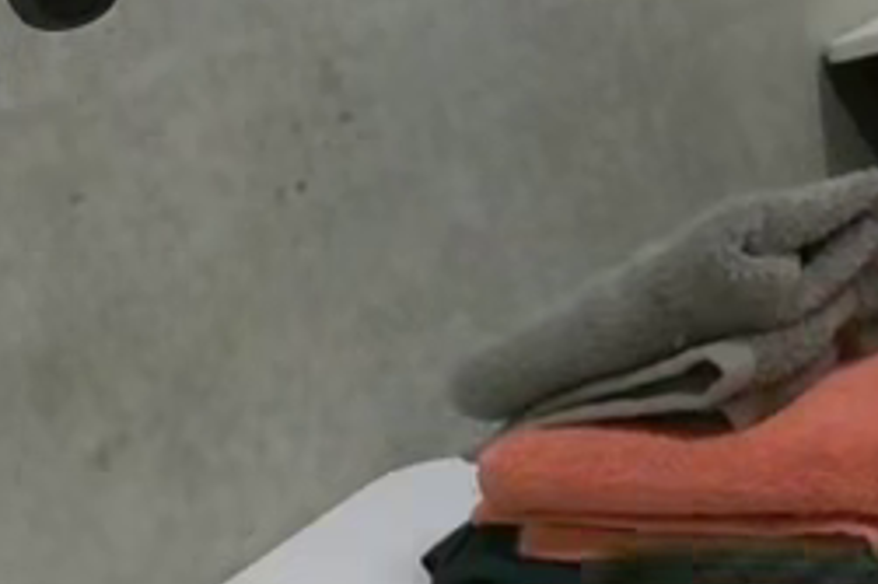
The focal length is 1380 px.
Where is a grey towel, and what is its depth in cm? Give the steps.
Location: (785, 285)
Endpoints: (668, 243), (757, 418)
Span in the image = sqrt((757 - 668)**2 + (418 - 243)**2) = 196 px
Actual span ~ 7.9 cm
Distance = focal length * actual span / span in the image = 1380 * 7.9 / 196 = 55.6 cm
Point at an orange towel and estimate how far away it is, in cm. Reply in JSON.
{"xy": [869, 459], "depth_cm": 50.1}
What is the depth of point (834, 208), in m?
0.563
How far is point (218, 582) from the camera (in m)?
0.852
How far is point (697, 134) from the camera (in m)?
1.419
